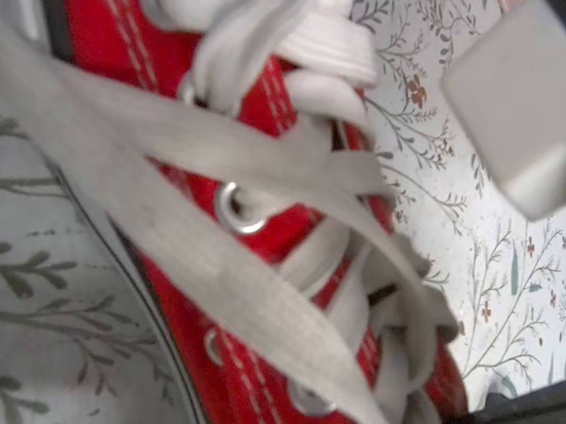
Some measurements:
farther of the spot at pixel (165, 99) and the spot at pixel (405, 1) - the spot at pixel (405, 1)
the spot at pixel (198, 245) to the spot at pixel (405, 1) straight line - 7.3 inches
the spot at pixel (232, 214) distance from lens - 3.2 inches
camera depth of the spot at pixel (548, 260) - 13.2 inches
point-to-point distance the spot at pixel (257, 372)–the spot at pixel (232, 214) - 1.1 inches
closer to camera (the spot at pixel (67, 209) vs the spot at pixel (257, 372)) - the spot at pixel (257, 372)
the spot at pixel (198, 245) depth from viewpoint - 2.9 inches
